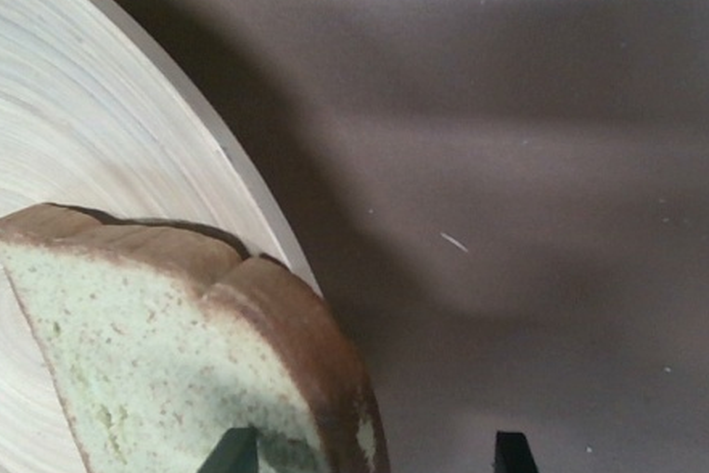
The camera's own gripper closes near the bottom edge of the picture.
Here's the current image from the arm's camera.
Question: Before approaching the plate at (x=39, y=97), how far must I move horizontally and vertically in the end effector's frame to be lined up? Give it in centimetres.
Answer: It's 10.4 centimetres to the left and 9.8 centimetres up.

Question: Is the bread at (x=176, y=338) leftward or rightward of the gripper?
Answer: From what I can see, left.

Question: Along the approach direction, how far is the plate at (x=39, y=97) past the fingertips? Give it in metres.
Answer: 0.036 metres.

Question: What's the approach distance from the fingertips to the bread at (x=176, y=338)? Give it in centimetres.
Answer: Approx. 0.6 centimetres.

